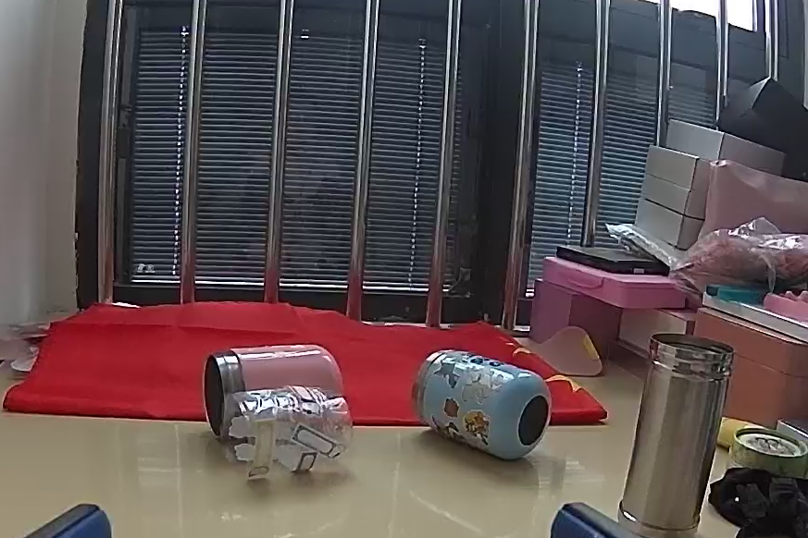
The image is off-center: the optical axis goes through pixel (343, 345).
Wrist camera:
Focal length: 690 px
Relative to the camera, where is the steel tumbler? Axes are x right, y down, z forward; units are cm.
(23.7, 7.1, 43.4)
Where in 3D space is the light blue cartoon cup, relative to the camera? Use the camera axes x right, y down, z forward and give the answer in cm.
(13.0, 5.2, 59.1)
